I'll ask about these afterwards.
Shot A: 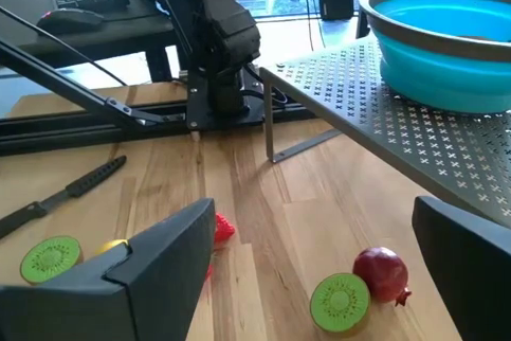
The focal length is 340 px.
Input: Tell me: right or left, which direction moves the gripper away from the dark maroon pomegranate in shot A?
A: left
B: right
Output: A
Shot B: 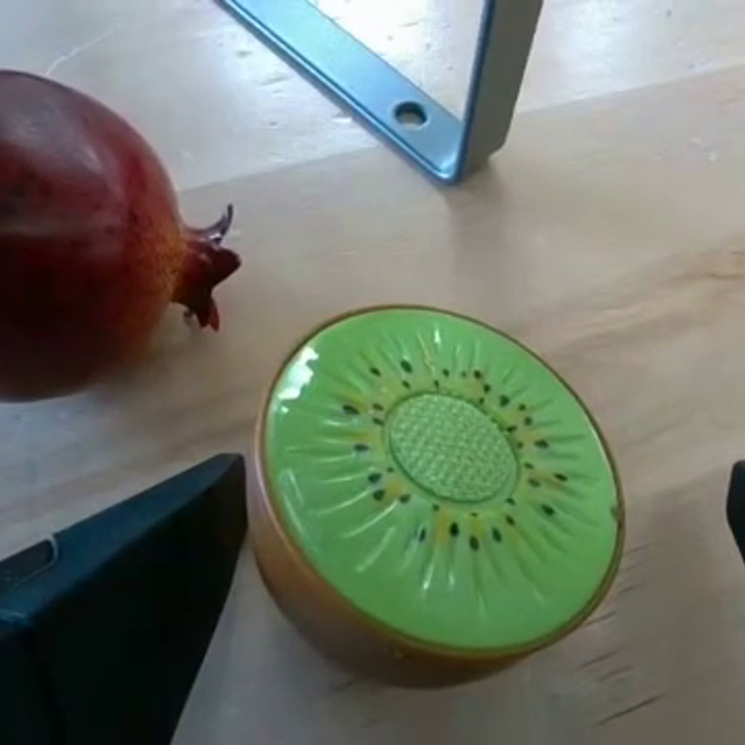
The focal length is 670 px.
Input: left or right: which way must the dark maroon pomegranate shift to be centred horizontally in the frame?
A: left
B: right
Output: B
